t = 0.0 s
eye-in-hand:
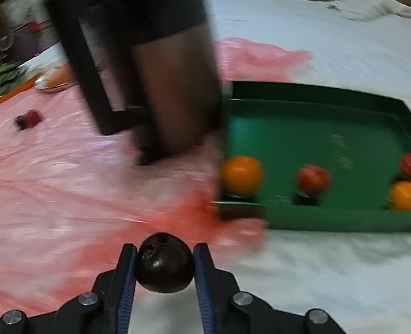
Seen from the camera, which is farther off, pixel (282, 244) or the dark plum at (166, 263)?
Pixel (282, 244).

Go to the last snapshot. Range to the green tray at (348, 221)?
0.192 m.

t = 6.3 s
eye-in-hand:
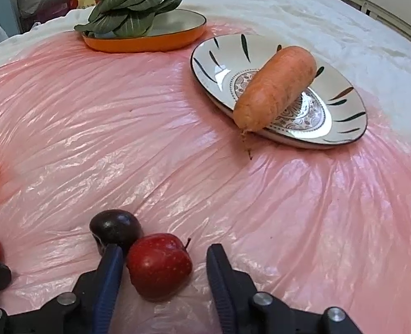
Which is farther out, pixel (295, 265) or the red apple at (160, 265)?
Pixel (295, 265).

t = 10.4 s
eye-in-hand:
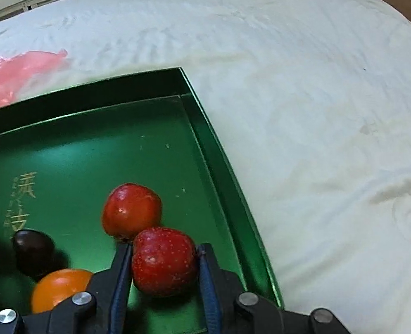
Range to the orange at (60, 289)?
0.088 m.

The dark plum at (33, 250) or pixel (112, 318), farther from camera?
The dark plum at (33, 250).

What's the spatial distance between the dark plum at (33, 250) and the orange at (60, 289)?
0.038 m.

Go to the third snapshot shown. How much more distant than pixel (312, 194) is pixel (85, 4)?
0.534 m.

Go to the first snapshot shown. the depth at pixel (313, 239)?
0.198 m.

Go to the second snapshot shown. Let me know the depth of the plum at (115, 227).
0.112 m.

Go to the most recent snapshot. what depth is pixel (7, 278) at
0.112 m.

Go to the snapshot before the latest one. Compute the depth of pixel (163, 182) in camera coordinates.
0.153 m.

